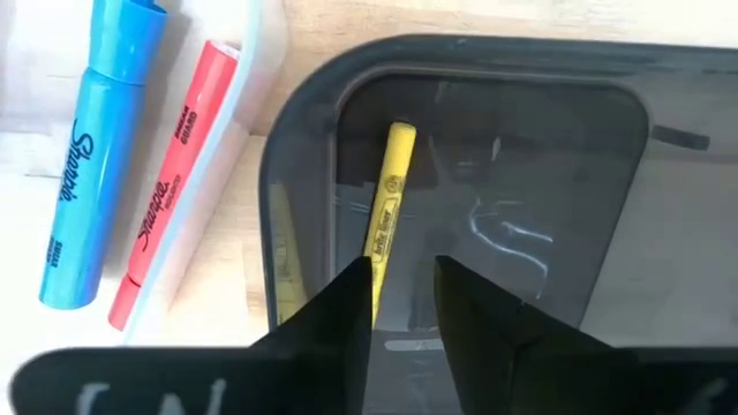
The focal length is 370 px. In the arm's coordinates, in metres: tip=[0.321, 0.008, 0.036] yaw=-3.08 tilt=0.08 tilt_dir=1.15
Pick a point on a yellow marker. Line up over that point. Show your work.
Yellow marker: at (386, 219)
Spot straight below the gripper: (401, 210)
Offset right in the image: about -0.006 m
Offset up in the image: about 0.001 m
Image right, in the arm's axes = (cos(yaw), sin(yaw)) = (cos(-3.08), sin(-3.08)) = (-0.998, -0.062)
Image up, in the arm's axes = (-sin(yaw), cos(yaw)) = (0.062, -0.998)
Move = offset right * image right + offset up * image up = -0.006 * (-0.998, -0.062) + 0.001 * (0.062, -0.998) = (0.006, -0.001) m
New position = tip + move = (0.321, 0.008) + (0.006, -0.001) = (0.327, 0.007) m
Length of the move = sqrt(0.006^2 + (-0.001)^2) = 0.006 m
Lined up before the move (within 0.02 m)? 0.006 < 0.02, so yes
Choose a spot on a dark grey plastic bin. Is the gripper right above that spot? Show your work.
Dark grey plastic bin: at (600, 173)
Spot straight below the gripper: (401, 210)
Offset right in the image: about 0.080 m
Offset up in the image: about 0.015 m
Image right, in the arm's axes = (cos(yaw), sin(yaw)) = (cos(-3.08), sin(-3.08)) = (-0.998, -0.062)
Image up, in the arm's axes = (-sin(yaw), cos(yaw)) = (0.062, -0.998)
Move = offset right * image right + offset up * image up = 0.080 * (-0.998, -0.062) + 0.015 * (0.062, -0.998) = (-0.079, -0.020) m
New position = tip + move = (0.321, 0.008) + (-0.079, -0.020) = (0.242, -0.012) m
Length of the move = sqrt((-0.079)^2 + (-0.020)^2) = 0.081 m
Lined up (within 0.02 m)? 0.081 >= 0.02, so no
